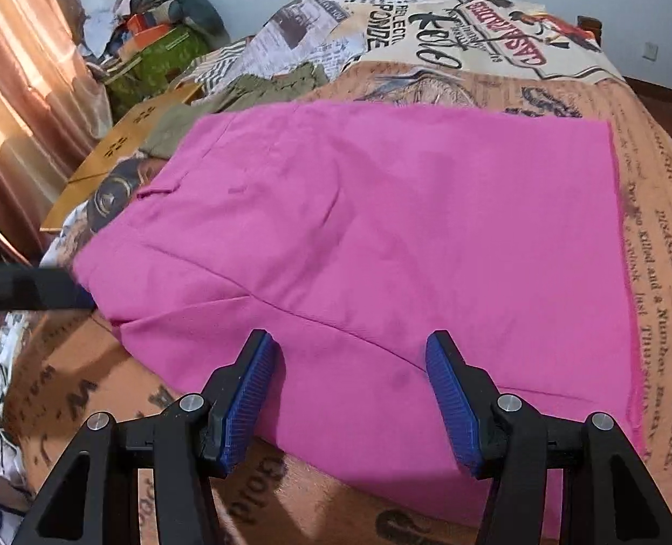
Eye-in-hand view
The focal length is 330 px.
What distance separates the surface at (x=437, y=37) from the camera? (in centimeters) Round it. 38 centimeters
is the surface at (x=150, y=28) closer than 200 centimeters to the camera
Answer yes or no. Yes
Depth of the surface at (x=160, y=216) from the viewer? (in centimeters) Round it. 18 centimeters
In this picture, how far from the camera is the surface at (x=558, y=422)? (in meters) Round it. 0.06 meters
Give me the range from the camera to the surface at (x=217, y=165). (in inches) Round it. 8 inches
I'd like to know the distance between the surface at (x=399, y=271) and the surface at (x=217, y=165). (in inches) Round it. 6 inches
